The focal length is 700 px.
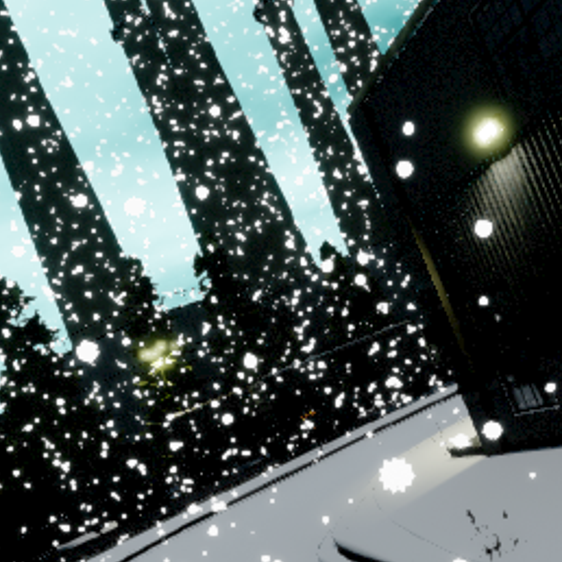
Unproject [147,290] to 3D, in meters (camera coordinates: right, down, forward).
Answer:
(-8.63, 1.20, 48.70)

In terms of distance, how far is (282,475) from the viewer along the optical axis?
31.3m

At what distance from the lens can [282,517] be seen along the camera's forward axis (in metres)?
19.9

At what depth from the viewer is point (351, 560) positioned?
431 inches

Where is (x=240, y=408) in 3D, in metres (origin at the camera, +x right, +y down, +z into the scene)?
(-2.38, 8.29, 43.56)

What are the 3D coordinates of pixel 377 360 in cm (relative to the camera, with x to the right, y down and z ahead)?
(617, 523, 4294)

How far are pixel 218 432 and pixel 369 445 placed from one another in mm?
14541

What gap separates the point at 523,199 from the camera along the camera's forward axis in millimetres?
11400

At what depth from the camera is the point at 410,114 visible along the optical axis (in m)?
13.7

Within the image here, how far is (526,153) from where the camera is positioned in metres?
11.1

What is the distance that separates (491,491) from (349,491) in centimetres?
909

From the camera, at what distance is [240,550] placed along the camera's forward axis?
17.3 m

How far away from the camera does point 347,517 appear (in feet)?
45.4

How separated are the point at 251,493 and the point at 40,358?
2491 cm

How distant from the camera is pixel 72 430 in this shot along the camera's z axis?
49659mm
